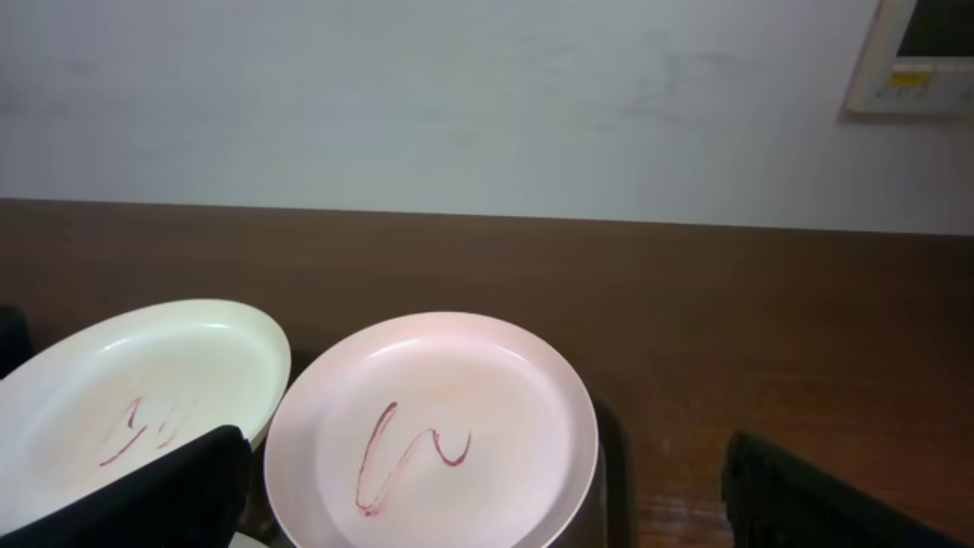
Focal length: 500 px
[request] In the left-right direction, how far is the white plate near (434, 434) from the fingers in cm?
[reply] 2.9 cm left
[request] Give the along-axis distance from the fingertip plane to the white plate near (434, 434). Report lengths in cm.
[reply] 15.4 cm
